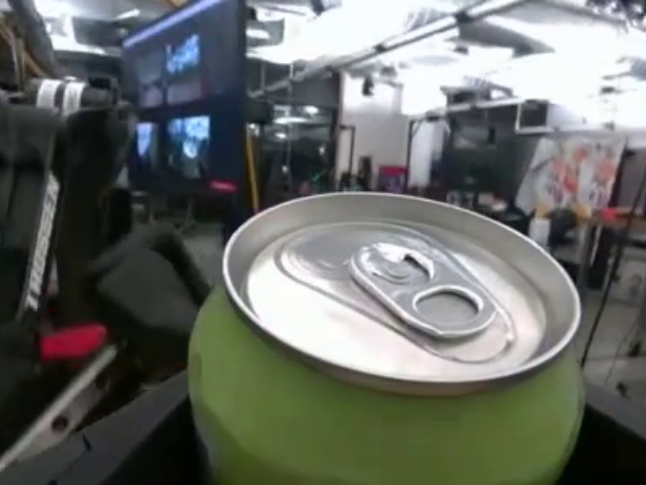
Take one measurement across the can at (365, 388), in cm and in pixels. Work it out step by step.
Actual span ≈ 5.8 cm
Edge pixels: (190, 388), (581, 388)
Span in the image = 581 - 190 = 391 px
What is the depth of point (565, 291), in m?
0.081
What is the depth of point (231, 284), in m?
0.075
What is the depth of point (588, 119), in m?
5.283
